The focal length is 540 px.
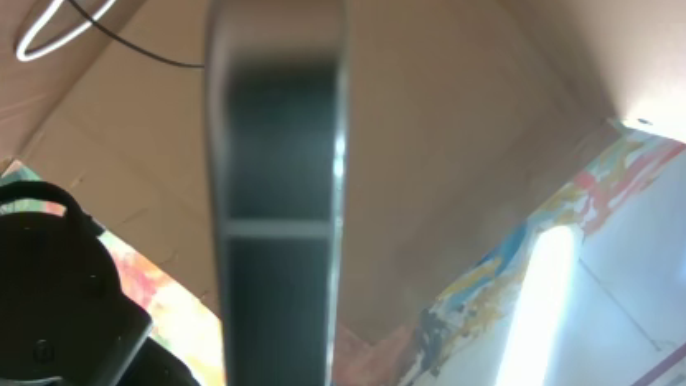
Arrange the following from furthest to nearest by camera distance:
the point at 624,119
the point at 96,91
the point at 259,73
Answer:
the point at 624,119, the point at 96,91, the point at 259,73

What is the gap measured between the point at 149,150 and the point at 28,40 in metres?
0.41

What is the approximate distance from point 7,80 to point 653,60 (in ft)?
2.65

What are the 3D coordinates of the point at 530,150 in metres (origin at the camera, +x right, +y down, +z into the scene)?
(0.334, -0.074, 1.009)

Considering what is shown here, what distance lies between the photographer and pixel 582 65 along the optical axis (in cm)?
90.7

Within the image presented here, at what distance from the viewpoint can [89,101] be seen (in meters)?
0.89

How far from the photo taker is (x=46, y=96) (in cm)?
77.7

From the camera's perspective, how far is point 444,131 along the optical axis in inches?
38.37

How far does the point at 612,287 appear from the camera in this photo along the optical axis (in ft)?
9.02

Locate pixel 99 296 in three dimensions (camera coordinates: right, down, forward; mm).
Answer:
(-85, 36, 177)

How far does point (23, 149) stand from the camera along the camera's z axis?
88.9 centimetres

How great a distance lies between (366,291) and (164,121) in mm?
496

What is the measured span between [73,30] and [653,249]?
2.83 meters

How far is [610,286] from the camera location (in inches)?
108.46

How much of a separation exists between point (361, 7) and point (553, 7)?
0.933ft

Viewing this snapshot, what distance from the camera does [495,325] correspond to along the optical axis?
292.7 centimetres

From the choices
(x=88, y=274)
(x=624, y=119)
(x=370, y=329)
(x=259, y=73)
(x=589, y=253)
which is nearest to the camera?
(x=259, y=73)

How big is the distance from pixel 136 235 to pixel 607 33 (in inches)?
32.19

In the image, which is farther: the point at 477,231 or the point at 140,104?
the point at 477,231

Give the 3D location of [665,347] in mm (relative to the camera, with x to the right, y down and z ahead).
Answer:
(1467, 710, 2572)

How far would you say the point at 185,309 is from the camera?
7.510 ft

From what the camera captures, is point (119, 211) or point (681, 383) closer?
point (119, 211)
